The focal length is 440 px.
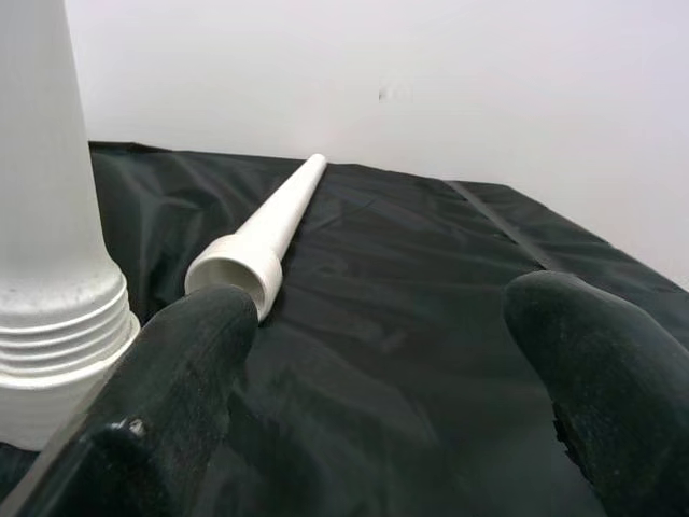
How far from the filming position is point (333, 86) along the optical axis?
57.9cm

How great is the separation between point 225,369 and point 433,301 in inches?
9.08

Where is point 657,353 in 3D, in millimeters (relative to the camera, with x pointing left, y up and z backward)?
(-46, -15, -64)

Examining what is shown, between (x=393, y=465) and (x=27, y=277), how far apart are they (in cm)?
14.1

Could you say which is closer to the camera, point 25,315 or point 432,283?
point 25,315

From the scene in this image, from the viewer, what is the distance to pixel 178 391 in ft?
0.209

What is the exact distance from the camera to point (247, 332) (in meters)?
0.090

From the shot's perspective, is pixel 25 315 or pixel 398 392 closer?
pixel 25 315

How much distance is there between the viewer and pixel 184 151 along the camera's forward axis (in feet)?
1.895

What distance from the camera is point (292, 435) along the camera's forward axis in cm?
17.2

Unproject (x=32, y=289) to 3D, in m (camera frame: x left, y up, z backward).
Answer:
(0.099, -0.011, -0.134)

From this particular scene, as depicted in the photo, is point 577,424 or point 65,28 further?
point 65,28

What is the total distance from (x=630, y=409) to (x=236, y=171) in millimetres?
486

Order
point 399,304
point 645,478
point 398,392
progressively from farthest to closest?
1. point 399,304
2. point 398,392
3. point 645,478

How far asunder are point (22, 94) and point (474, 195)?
1.679 ft

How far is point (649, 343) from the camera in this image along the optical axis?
0.215ft

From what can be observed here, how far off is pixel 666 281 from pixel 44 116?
1.427 feet

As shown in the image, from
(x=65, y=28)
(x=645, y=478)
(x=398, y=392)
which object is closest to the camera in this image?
(x=645, y=478)

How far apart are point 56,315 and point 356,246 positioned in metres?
0.245

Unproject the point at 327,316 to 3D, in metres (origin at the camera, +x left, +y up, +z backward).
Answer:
(0.012, -0.038, -0.262)

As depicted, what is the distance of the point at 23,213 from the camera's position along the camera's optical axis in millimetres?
129

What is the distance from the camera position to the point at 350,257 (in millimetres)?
340

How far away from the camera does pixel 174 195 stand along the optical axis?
400 mm
